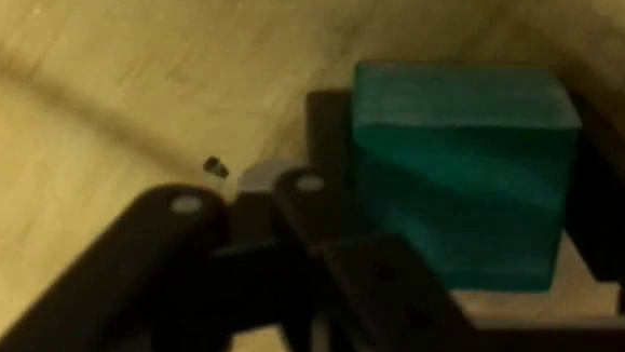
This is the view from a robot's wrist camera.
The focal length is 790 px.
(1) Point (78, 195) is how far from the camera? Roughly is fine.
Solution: 19 centimeters
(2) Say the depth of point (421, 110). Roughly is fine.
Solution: 14 centimeters
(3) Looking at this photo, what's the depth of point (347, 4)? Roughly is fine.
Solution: 16 centimeters
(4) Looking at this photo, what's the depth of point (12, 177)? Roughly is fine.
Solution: 19 centimeters
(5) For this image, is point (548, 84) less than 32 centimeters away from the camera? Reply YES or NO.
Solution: YES
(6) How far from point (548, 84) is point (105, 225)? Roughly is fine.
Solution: 11 centimeters
